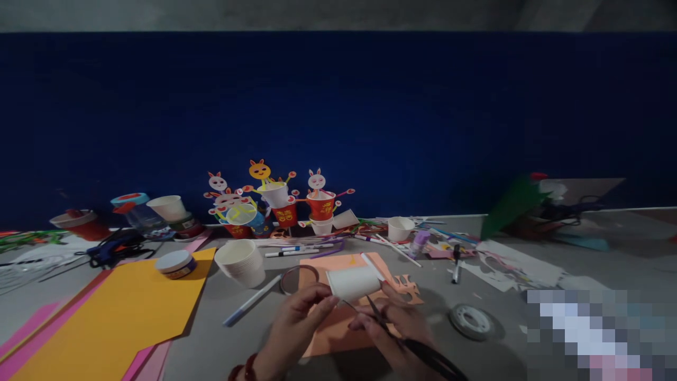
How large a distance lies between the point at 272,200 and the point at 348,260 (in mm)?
276

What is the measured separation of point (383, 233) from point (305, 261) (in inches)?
10.01

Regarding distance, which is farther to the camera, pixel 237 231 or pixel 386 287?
pixel 237 231

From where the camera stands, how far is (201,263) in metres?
0.421

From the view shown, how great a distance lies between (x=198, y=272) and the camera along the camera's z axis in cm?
40.1

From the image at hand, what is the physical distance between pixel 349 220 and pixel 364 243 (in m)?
0.096

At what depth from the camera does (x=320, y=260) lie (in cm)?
42.3

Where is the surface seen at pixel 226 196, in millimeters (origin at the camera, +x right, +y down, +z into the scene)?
(-220, 11, 351)

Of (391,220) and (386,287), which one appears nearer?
(386,287)

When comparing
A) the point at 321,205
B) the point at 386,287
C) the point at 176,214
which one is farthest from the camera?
the point at 176,214

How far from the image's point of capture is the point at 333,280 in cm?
26.2

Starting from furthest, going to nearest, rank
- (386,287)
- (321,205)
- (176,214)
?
(176,214)
(321,205)
(386,287)

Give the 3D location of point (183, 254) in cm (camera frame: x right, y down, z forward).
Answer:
(-34.0, 18.9, 38.4)

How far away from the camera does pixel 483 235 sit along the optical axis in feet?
1.633

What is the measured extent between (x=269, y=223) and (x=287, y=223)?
0.167 feet

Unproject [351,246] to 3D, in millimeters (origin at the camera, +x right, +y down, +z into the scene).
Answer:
(52, 200, 467)

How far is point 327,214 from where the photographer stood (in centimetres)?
44.5

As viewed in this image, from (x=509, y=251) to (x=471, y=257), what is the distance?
0.109 m

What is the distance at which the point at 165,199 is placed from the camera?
46.5 cm

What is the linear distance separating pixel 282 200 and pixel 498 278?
54.4 centimetres

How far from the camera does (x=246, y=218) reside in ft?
1.446

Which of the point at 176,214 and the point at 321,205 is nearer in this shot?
the point at 321,205

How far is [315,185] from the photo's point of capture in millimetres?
440
